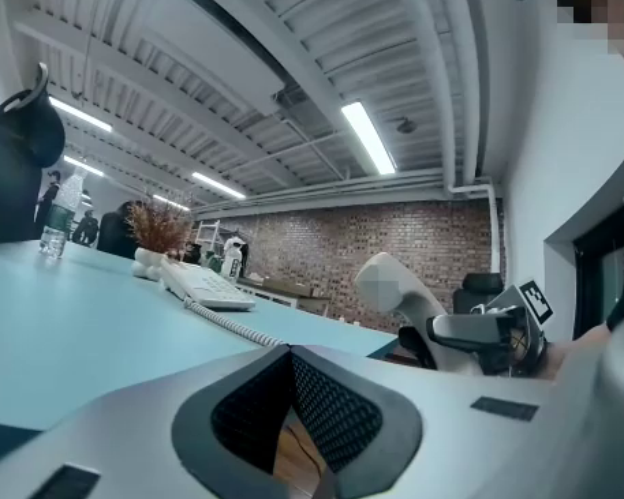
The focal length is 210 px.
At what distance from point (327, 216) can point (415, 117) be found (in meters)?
2.594

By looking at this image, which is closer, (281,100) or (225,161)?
(281,100)

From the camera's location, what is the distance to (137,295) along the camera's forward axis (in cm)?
30.5

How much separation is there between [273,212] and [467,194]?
398.7 centimetres

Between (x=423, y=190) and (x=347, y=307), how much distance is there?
2.495 metres

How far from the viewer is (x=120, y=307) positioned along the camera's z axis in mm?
221

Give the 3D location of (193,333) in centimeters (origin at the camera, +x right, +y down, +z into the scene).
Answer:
(-15.4, 11.2, 23.4)

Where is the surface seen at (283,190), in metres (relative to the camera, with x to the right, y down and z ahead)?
(-0.681, -1.434, 4.793)

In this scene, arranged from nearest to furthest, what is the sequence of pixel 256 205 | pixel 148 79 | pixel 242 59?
pixel 242 59
pixel 148 79
pixel 256 205

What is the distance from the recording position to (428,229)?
339.4cm

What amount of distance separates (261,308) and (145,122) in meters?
4.321

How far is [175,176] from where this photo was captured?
4.578m

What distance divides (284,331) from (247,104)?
2.697 m

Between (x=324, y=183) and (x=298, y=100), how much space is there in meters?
1.845

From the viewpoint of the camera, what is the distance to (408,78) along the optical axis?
5.683 feet

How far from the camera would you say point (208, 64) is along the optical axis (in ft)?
4.827

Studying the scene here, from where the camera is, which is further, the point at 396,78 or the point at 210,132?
the point at 210,132

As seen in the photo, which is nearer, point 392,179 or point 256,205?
point 392,179

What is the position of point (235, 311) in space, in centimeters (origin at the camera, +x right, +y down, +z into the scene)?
(-17.0, 14.1, 43.3)

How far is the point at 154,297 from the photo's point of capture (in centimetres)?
33.2

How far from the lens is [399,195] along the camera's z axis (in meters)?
3.488

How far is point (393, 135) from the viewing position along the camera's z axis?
267.6 centimetres

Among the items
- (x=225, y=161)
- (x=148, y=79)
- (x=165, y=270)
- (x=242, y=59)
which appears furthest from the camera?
(x=225, y=161)
